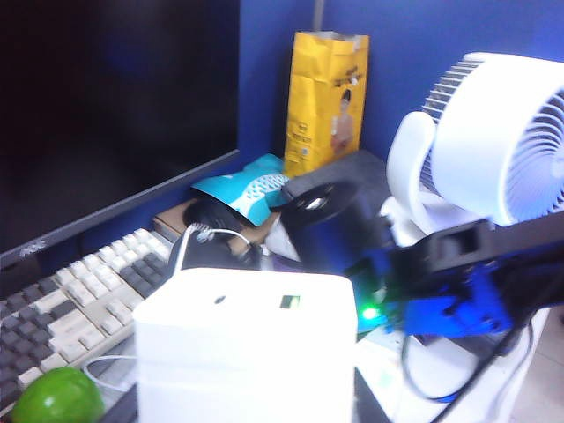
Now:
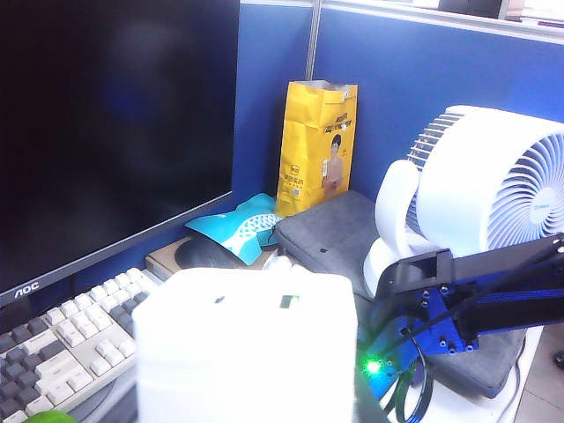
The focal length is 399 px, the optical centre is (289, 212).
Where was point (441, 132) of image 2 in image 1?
[459, 81]
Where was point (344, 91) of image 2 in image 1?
[354, 41]
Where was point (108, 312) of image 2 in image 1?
[118, 272]
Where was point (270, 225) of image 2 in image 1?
[279, 185]
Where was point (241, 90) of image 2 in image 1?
[246, 42]
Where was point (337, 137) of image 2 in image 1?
[347, 92]
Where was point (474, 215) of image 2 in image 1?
[493, 168]
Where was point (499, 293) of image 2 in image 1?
moved
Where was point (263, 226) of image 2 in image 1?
[271, 186]
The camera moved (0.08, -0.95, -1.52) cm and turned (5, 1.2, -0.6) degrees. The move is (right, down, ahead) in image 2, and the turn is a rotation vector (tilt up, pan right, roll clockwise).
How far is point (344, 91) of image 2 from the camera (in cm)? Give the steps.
Match in image 1: (354, 41)
Lens distortion: small
With the camera's turn undone = (354, 41) rotated by (-5, -1.2, 0.6) degrees = (345, 82)
Parallax in y = 82 - 91 = -9 px, too small to triangulate
Estimated depth: about 76.4 cm
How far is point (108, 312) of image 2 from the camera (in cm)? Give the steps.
Match in image 1: (118, 272)
Lens distortion: small
With the camera's turn undone = (118, 272) rotated by (-5, -1.2, 0.6) degrees = (104, 307)
Parallax in y = 307 - 312 = -5 px, too small to triangulate
Estimated depth: about 56.4 cm
